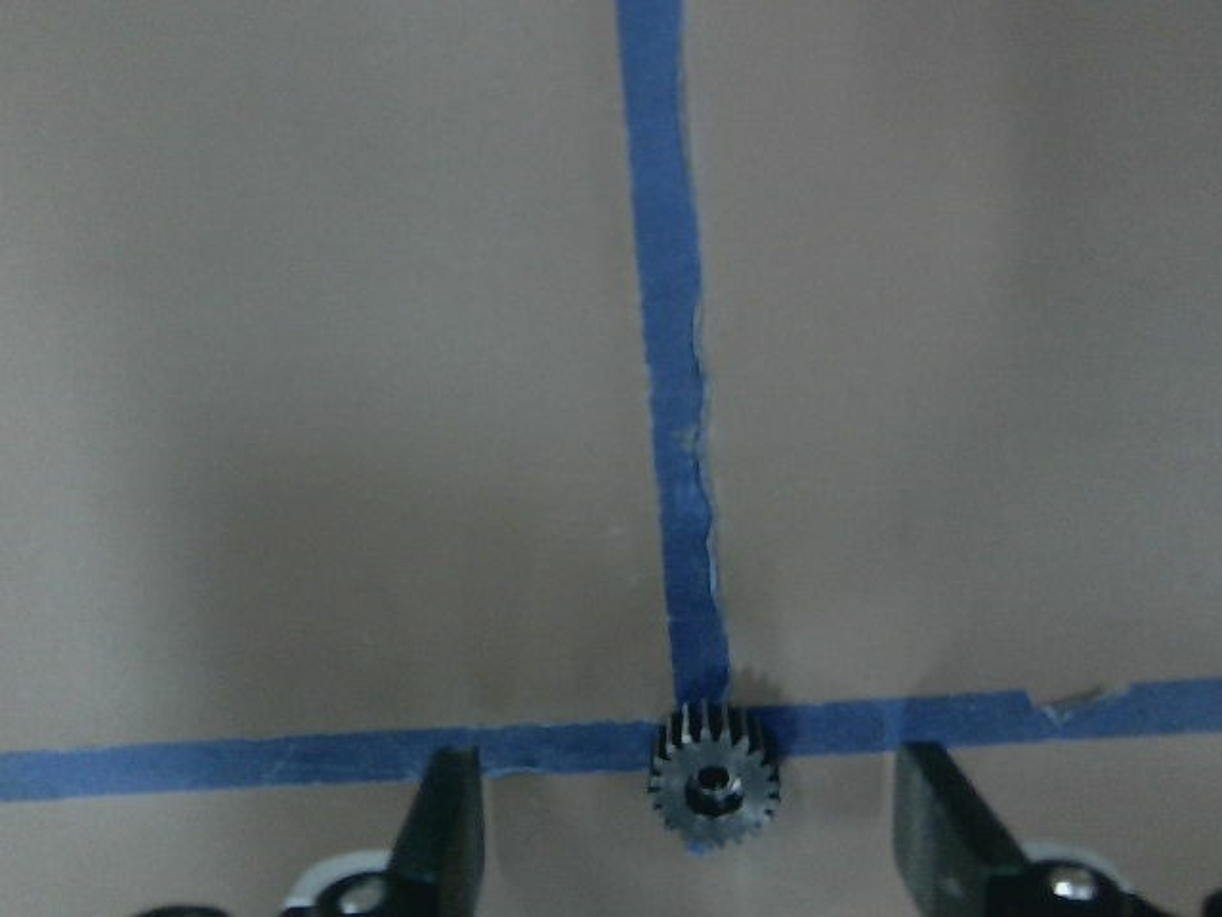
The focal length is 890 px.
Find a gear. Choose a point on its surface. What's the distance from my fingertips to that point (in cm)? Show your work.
Where the fingertips would meet: pixel (684, 779), depth ≈ 16.0 cm
Gear: pixel (715, 782), depth ≈ 15.1 cm
Forward = object depth - fingertip depth = 15.1 - 16.0 = -0.9 cm
Right of the fingertips ≈ 0.4 cm
Down from the fingertips ≈ -0.3 cm
Distance = √(forward² + right² + down²) = √((-0.9)² + 0.4² + (-0.3)²) = 1.0 cm
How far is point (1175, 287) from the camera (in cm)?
13.6
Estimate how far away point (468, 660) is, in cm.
15.6
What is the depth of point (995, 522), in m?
0.14
